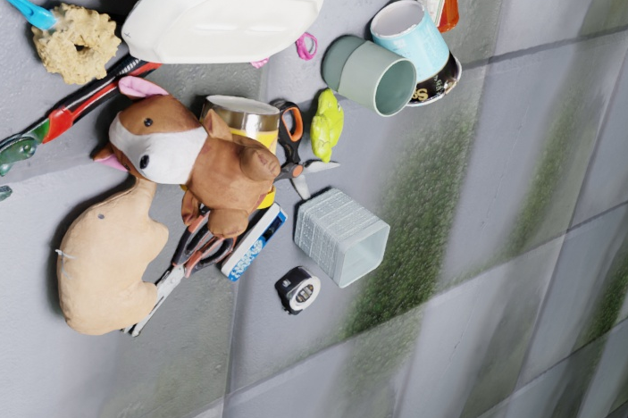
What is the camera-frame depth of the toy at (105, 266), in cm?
96.7
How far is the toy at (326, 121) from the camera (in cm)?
112.4
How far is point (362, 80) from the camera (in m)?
1.07
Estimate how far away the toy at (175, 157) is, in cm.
89.3
